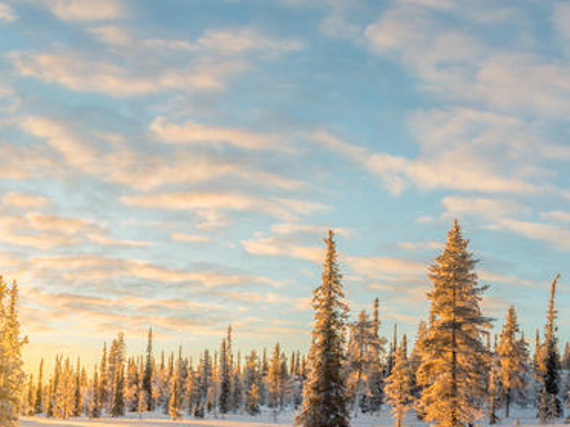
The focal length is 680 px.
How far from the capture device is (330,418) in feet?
149

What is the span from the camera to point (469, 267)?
46250mm

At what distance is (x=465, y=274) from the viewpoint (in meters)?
46.1

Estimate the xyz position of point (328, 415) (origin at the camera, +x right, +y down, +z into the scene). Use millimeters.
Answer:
(3062, 13905, 45473)

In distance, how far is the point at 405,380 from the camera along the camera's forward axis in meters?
57.3

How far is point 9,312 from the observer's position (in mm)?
38245

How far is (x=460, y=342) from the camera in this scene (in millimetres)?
44363

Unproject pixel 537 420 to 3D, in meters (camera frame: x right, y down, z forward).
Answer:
(27.53, 22.62, 71.70)

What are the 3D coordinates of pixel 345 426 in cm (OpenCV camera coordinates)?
(426, 1479, 4586)

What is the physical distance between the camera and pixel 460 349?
4429 cm

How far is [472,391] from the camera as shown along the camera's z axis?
1711 inches

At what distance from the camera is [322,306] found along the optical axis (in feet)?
159
